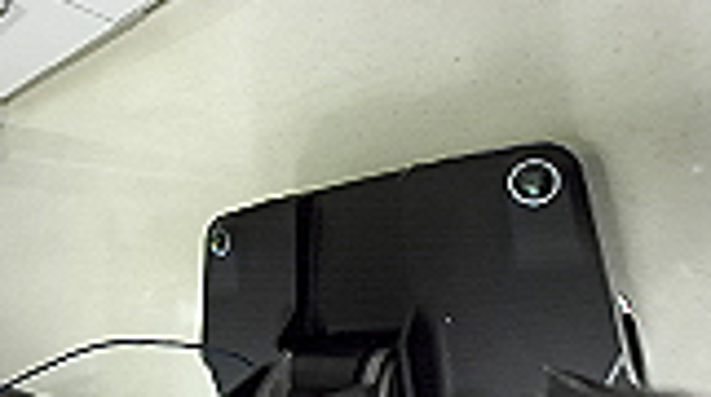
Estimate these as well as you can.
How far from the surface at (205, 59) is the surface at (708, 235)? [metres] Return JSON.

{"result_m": 1.257}

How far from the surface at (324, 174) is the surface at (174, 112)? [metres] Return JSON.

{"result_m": 0.630}

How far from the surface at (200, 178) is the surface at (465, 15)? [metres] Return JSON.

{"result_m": 0.838}

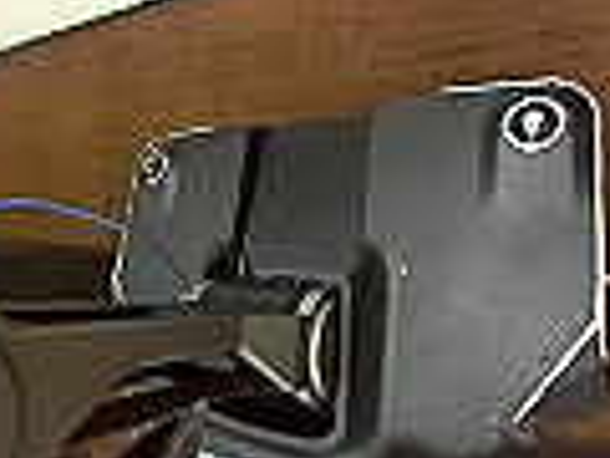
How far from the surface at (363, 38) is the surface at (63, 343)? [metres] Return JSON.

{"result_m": 0.730}

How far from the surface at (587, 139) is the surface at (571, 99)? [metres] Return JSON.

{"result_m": 0.044}

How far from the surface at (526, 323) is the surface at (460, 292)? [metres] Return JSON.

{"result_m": 0.065}

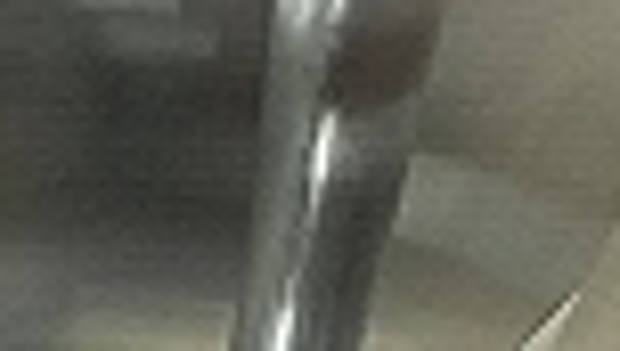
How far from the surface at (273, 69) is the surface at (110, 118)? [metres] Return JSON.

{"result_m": 0.035}

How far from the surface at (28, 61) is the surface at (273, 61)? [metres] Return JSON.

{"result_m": 0.049}

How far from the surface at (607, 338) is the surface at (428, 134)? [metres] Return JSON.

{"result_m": 0.787}

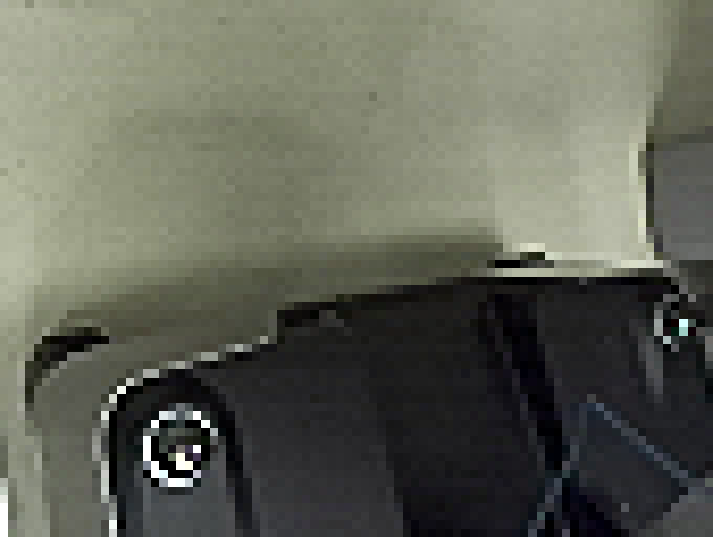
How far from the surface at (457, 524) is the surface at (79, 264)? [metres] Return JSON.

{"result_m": 0.451}

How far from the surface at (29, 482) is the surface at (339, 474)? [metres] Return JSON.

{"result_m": 0.349}

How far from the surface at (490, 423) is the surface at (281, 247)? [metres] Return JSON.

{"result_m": 0.329}

